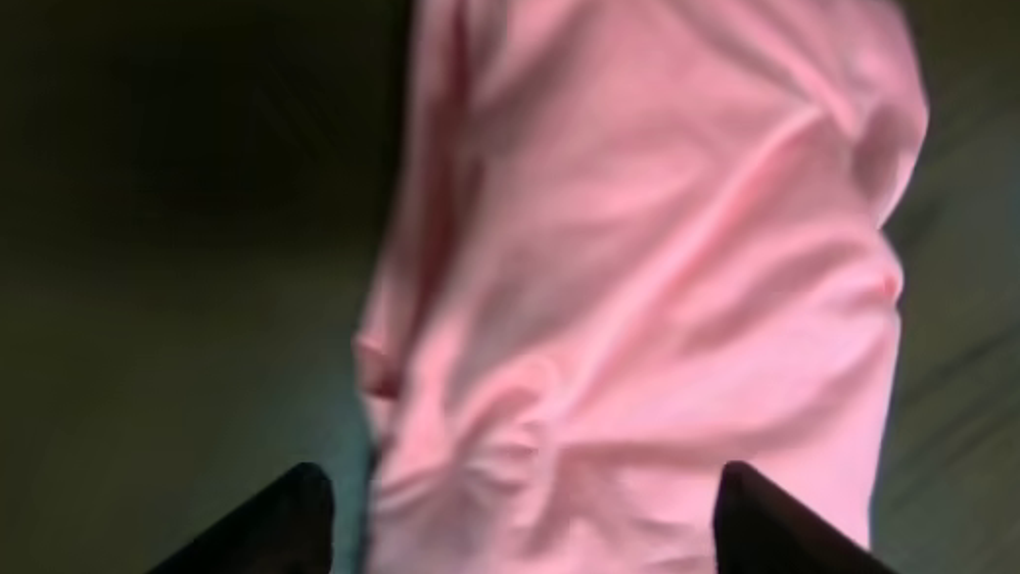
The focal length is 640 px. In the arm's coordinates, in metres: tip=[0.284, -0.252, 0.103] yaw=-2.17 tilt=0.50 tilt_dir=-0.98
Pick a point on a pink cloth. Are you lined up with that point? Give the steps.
Pink cloth: pixel (631, 326)
Spot straight below the gripper: (444, 390)
Error right in the picture ≈ 0.054 m
Error up in the picture ≈ 0.019 m
Picture right, in the arm's axes = (cos(yaw), sin(yaw)) = (cos(-2.17), sin(-2.17)) = (-0.564, -0.826)
Picture up, in the arm's axes = (-sin(yaw), cos(yaw)) = (0.826, -0.564)
Move = error right × picture right + error up × picture up = 0.054 × (-0.564, -0.826) + 0.019 × (0.826, -0.564) = (-0.015, -0.055) m
Target = tip + move = (0.284, -0.252) + (-0.015, -0.055) = (0.269, -0.307) m
Distance to move = √((-0.015)² + (-0.055)²) = 0.057 m
Lined up (within 0.02 m)? 0.057 ≥ 0.02, so no
